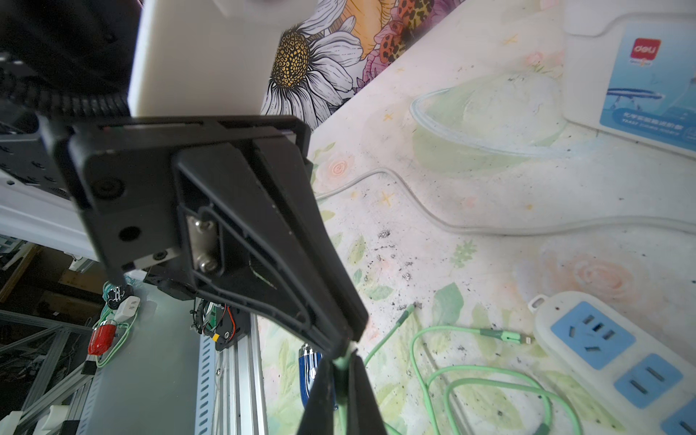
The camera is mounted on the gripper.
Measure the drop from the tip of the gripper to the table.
About 8 inches

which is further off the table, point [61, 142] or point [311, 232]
Point [61, 142]

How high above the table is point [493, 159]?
About 0 inches

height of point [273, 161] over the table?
About 9 inches

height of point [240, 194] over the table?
About 10 inches

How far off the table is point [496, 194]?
About 0 inches

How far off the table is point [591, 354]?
About 1 inch

